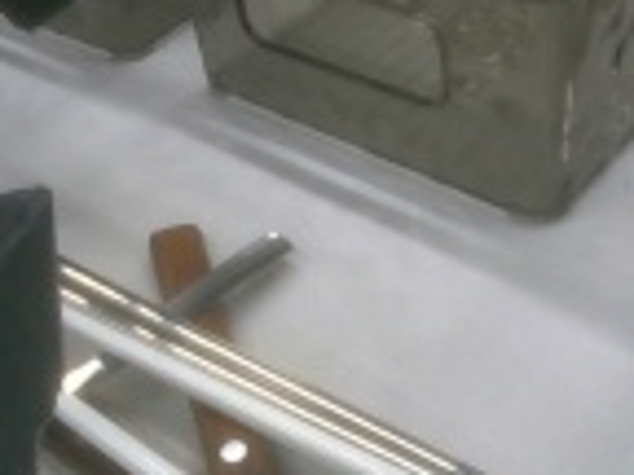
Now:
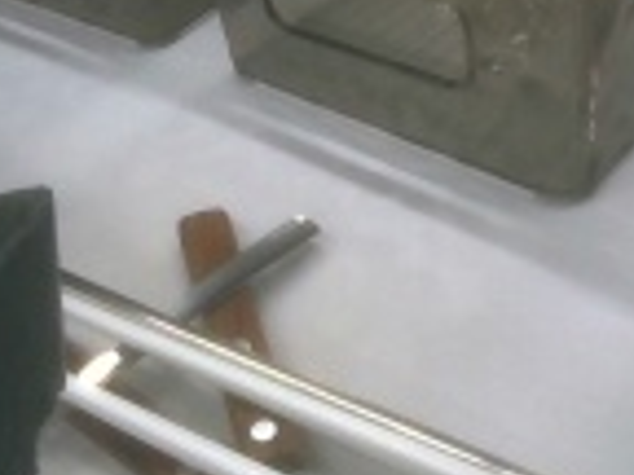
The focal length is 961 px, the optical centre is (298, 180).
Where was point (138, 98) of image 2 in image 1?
[111, 110]
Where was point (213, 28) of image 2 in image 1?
[187, 41]
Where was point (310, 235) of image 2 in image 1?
[282, 252]
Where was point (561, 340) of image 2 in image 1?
[533, 361]
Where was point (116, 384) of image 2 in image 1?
[92, 397]
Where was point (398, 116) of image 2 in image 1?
[372, 132]
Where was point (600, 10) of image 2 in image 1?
[576, 32]
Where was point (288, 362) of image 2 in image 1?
[259, 381]
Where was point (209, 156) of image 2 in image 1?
[181, 169]
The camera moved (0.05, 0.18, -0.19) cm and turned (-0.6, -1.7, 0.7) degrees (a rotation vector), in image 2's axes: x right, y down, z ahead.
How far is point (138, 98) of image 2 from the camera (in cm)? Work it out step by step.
In image 1: (111, 110)
Lens distortion: small
Corrected for the turn = (111, 110) rotated by (0.6, 1.7, -0.7) degrees = (139, 102)
Parallax in y = 102 - 98 = 4 px, too small to triangulate
Depth ~ 36.7 cm
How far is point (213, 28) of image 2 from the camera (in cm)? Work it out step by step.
In image 1: (187, 41)
Lens distortion: small
Corrected for the turn = (187, 41) rotated by (0.6, 1.7, -0.7) degrees = (214, 32)
Parallax in y = 32 - 28 = 4 px, too small to triangulate
Depth ~ 39.8 cm
